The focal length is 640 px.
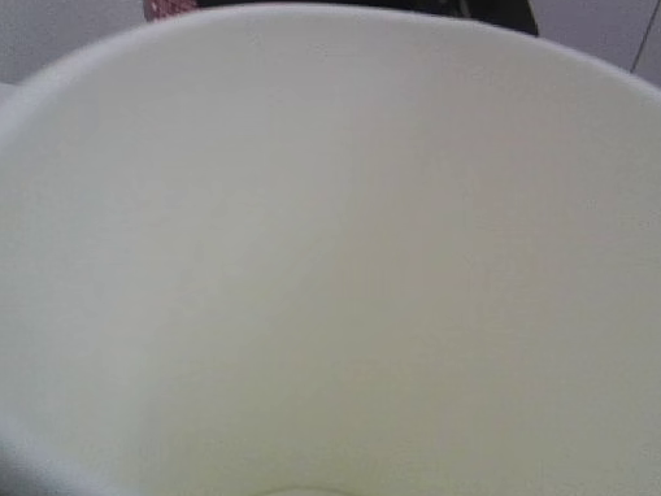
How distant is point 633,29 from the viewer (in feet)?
4.04

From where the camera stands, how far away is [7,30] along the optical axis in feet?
2.32

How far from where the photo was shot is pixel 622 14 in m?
1.21

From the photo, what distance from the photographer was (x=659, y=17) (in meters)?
1.22
